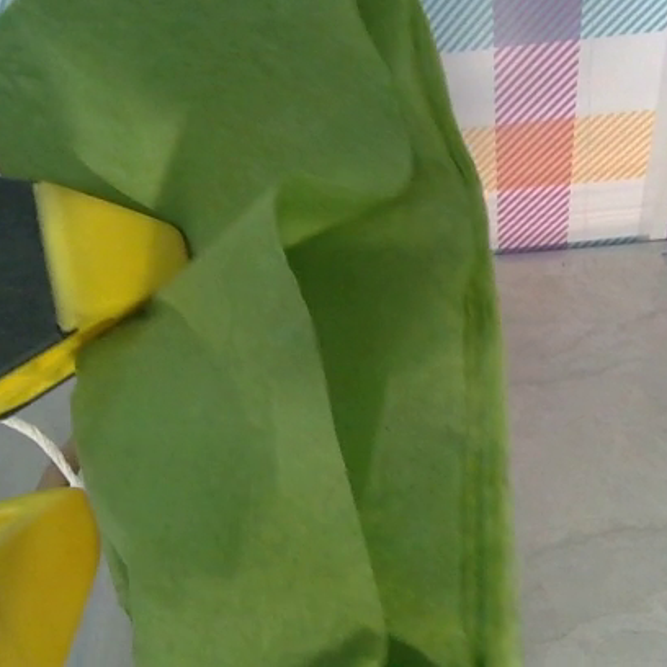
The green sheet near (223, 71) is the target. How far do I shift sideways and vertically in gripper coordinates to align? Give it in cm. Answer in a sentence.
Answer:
To line the gripper up with the green sheet near (223, 71) in its own frame, it should move 4.0 cm left and 5.2 cm up.
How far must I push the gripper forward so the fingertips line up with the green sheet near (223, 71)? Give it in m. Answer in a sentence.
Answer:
The gripper's remaining advance to be level with the green sheet near (223, 71) is 0.073 m.
